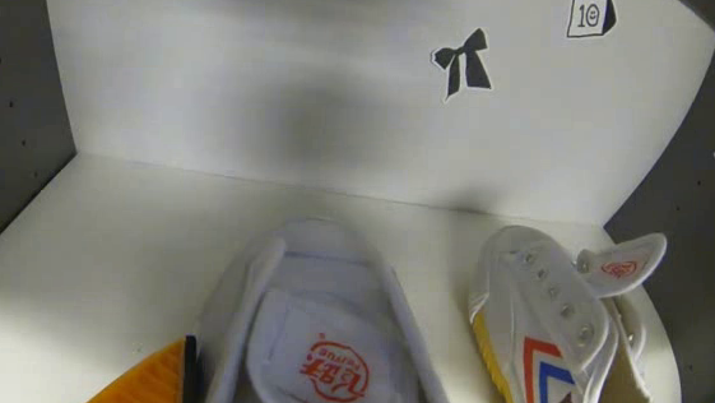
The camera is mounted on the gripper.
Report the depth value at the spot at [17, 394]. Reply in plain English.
I'd say 11 centimetres.
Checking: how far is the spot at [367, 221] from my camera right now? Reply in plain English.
Around 30 centimetres.
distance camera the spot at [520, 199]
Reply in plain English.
36 centimetres from the camera.
